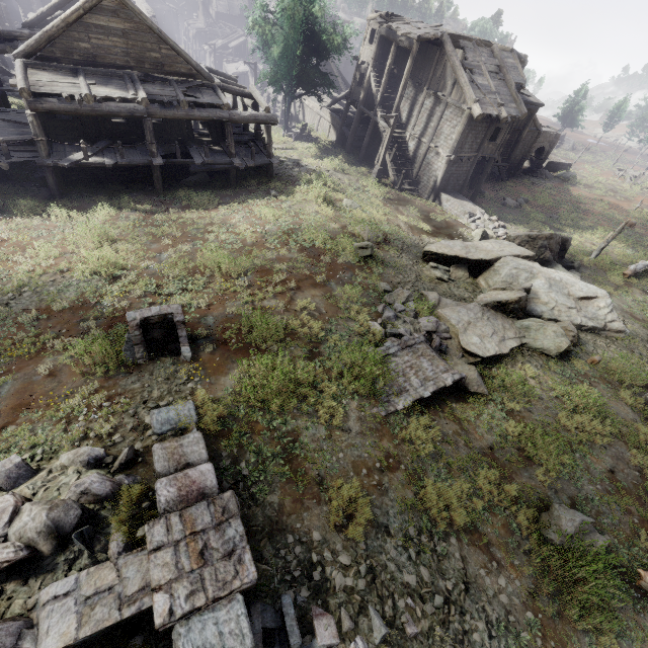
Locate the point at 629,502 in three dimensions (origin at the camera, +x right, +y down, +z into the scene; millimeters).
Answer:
(7663, 4486, 8133)

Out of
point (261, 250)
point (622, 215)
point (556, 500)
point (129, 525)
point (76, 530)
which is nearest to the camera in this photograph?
point (76, 530)

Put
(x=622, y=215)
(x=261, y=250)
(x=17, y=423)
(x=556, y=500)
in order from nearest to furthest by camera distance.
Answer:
(x=17, y=423), (x=556, y=500), (x=261, y=250), (x=622, y=215)

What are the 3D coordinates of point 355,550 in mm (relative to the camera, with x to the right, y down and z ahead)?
(589, 4180, 5984)

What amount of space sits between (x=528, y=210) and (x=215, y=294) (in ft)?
97.0

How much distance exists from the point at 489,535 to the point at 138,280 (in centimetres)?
1294

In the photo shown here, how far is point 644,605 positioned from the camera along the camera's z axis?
661 cm

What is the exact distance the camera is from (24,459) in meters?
6.24

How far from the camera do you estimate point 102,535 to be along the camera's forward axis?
16.6 feet

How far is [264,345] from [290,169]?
17.6 metres

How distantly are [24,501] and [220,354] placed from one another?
4702 millimetres

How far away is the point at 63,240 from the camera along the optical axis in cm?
1352

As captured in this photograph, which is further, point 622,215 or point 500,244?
point 622,215

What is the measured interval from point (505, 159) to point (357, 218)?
28.9m

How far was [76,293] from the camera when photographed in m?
10.8

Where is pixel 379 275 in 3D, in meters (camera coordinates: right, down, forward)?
(2.50, -2.18, 14.66)

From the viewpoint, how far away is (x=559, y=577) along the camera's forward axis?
21.4 ft

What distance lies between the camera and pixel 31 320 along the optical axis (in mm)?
9617

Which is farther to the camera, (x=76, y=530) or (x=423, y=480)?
(x=423, y=480)

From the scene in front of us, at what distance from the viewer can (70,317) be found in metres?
9.91

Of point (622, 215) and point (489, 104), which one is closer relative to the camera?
point (489, 104)

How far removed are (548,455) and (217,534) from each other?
28.5 ft

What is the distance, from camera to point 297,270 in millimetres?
12703
